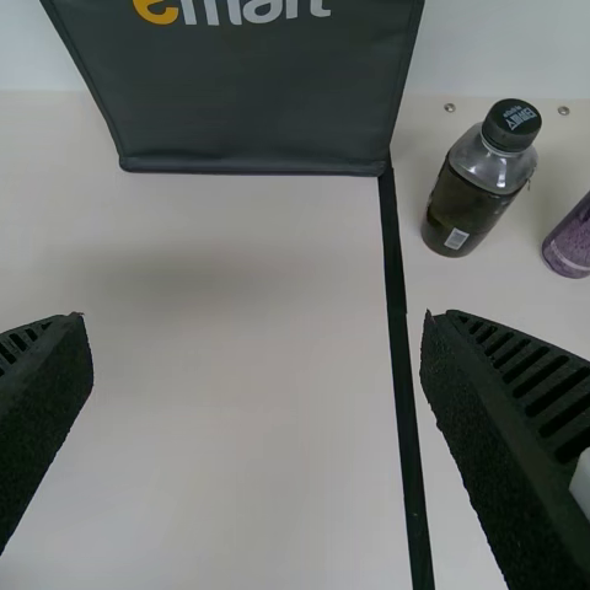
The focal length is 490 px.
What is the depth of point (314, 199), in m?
0.528
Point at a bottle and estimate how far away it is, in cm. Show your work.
Position in the image: (488, 166)
Opposite edges: (449, 152), (511, 200)
Span in the image = √((511 − 449)² + (200 − 152)²) = 78 px
Actual span ≈ 6.6 cm
Distance = focal length × actual span ÷ span in the image = 490 × 6.6 ÷ 78 = 41.5 cm
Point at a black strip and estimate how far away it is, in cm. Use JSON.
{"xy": [419, 547], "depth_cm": 38.6}
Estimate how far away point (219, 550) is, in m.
0.383
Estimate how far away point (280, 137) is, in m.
0.503
